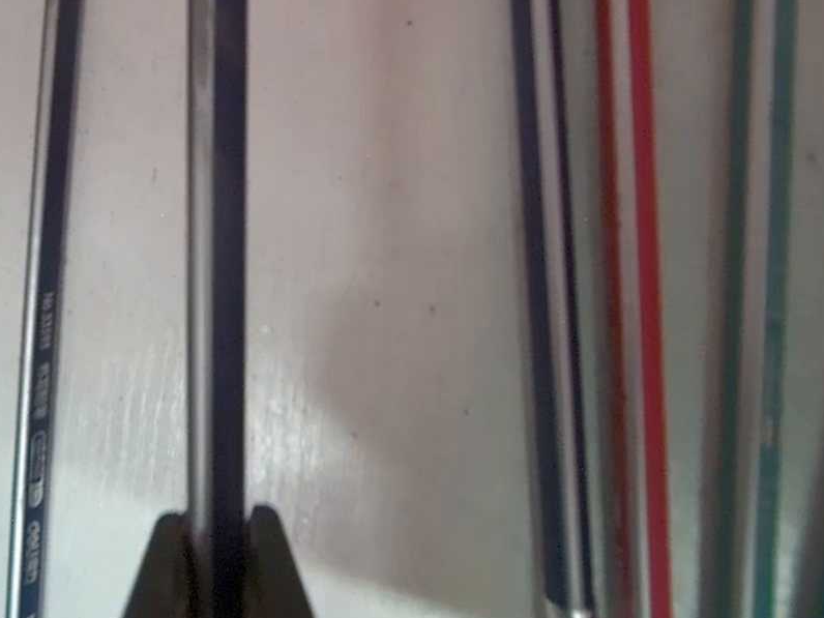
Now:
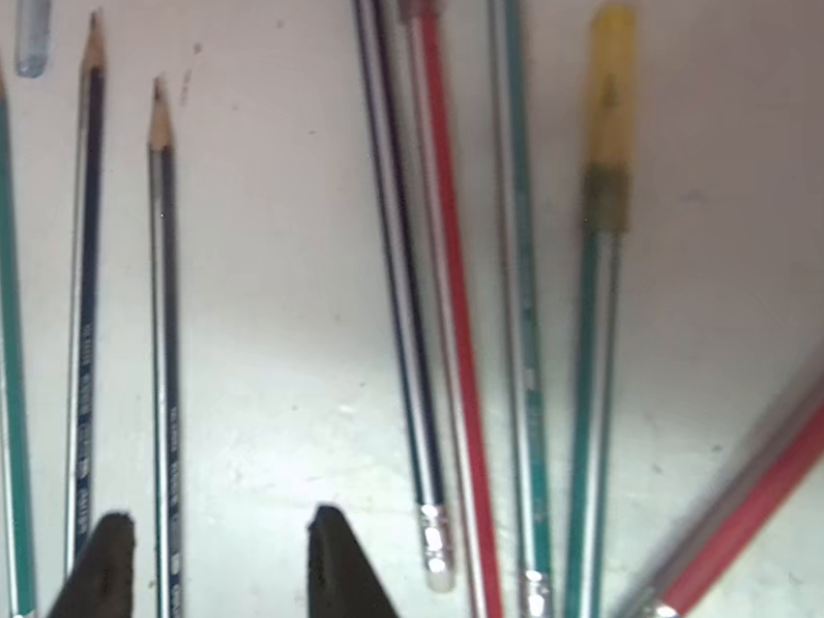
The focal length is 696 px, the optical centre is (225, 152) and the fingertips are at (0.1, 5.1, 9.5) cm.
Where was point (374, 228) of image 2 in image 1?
[507, 174]
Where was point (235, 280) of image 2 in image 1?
[273, 240]
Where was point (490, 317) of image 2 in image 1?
[689, 326]
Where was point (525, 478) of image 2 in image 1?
[745, 587]
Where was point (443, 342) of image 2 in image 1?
[616, 356]
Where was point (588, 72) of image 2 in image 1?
out of view
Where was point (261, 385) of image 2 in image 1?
[305, 398]
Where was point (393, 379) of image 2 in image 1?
[521, 407]
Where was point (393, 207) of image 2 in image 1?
[549, 142]
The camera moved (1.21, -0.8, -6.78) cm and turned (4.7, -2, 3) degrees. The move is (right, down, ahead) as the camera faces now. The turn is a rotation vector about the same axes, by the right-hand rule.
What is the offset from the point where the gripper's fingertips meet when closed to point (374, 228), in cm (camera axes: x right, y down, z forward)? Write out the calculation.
Match in image 1: (507, 174)
Lens distortion: small
With the camera's turn undone = (507, 174) rotated by (-4.7, 2, -3) degrees = (540, 216)
Shift in x = 540 - 374 = 166 px
Pixels from centre = 540 - 225 = 315 px
Depth = (focal length × move right - pixels from centre × move ahead) / shift = (696 × 1.21 - 315 × (-6.78)) / 166 = (842.16 - (-2135.7)) / 166 = 2977.86 / 166 = 17.9 cm
Right of the camera ≈ 3.9 cm
Down from the camera ≈ 1.8 cm
From the fingertips = (right, down, depth) - fingertips = (3.9, 1.8, 17.9) - (0.1, 5.1, 9.5) = (3.8, -3.3, 8.4) cm
Between the fingers? no
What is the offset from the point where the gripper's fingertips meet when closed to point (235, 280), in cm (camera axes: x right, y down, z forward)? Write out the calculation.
Match in image 1: (273, 240)
Lens distortion: small
With the camera's turn undone = (273, 240) rotated by (-4.7, 2, -3) degrees = (304, 296)
Shift in x = 304 - 235 = 69 px
Pixels from centre = 304 - 225 = 79 px
Depth = (focal length × move right - pixels from centre × move ahead) / shift = (696 × 1.21 - 79 × (-6.78)) / 69 = (842.16 - (-535.62)) / 69 = 1377.78 / 69 = 20.0 cm
Right of the camera ≈ 0.3 cm
Down from the camera ≈ 3.4 cm
From the fingertips = (right, down, depth) - fingertips = (0.3, 3.4, 20.0) - (0.1, 5.1, 9.5) = (0.2, -1.7, 10.5) cm
Between the fingers? no
